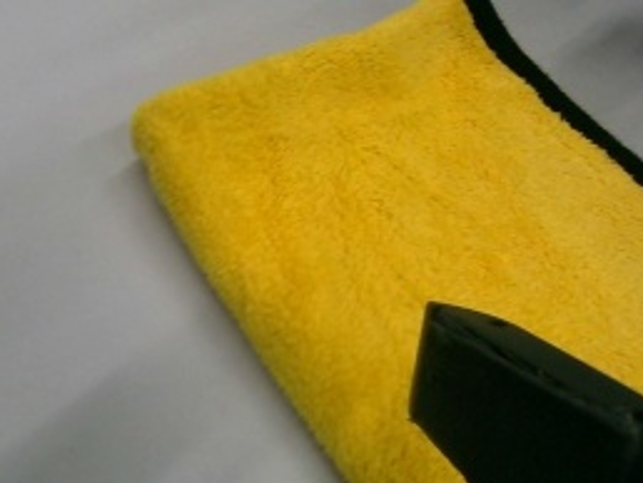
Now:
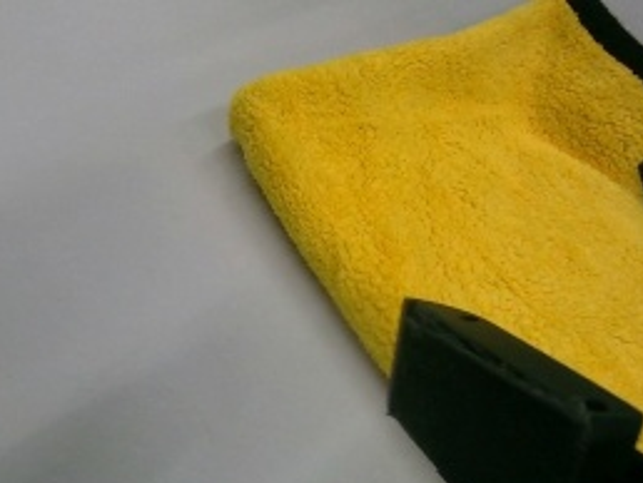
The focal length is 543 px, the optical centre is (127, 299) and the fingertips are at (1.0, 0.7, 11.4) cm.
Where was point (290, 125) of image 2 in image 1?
[193, 145]
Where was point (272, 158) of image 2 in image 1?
[176, 182]
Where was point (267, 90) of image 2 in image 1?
[168, 108]
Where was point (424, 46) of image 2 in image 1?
[334, 44]
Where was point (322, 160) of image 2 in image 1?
[229, 180]
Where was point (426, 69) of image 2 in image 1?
[337, 69]
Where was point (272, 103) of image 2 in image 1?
[174, 121]
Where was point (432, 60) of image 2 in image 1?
[343, 59]
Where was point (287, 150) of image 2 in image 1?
[191, 173]
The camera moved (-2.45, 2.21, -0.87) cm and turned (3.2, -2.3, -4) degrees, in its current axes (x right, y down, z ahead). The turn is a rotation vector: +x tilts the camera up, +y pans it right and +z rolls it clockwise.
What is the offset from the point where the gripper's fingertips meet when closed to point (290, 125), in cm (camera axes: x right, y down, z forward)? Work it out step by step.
Same point in image 1: (193, 145)
Lens distortion: small
Corrected for the turn = (193, 145) rotated by (-3.2, 2.3, 4) degrees = (224, 182)
Parallax in x = 224 - 290 = -66 px
Pixels from centre = 224 - 127 = 97 px
Depth = (focal length * move right - pixels from centre * move ahead) / parallax = (543 * (-2.45) - 97 * (-0.87)) / (-66) = (-1330.35 - (-84.39)) / (-66) = -1245.96 / (-66) = 18.9 cm
Right of the camera = (x - centre x) * depth / focal length = (290 - 127) * 18.9 / 543 = 5.7 cm
Down from the camera = (y - centre y) * depth / focal length = (125 - 299) * 18.9 / 543 = -6.1 cm
From the fingertips = (right, down, depth) - fingertips = (5.7, -6.1, 18.9) - (1.0, 0.7, 11.4) = (4.7, -6.8, 7.5) cm
Is that point where the fingertips would close? no
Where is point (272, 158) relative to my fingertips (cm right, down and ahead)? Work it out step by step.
Same point in image 1: (176, 182)
Lens distortion: small
Corrected for the turn = (176, 182) rotated by (-3.2, 2.3, 4) degrees = (204, 217)
Parallax in x = 204 - 272 = -68 px
Pixels from centre = 204 - 127 = 77 px
Depth = (focal length * move right - pixels from centre * move ahead) / parallax = (543 * (-2.45) - 77 * (-0.87)) / (-68) = (-1330.35 - (-66.99)) / (-68) = -1263.36 / (-68) = 18.6 cm
Right of the camera = (x - centre x) * depth / focal length = (272 - 127) * 18.6 / 543 = 5.0 cm
Down from the camera = (y - centre y) * depth / focal length = (158 - 299) * 18.6 / 543 = -4.8 cm
From the fingertips = (right, down, depth) - fingertips = (5.0, -4.8, 18.6) - (1.0, 0.7, 11.4) = (4.0, -5.5, 7.2) cm
Is that point where the fingertips would close? no
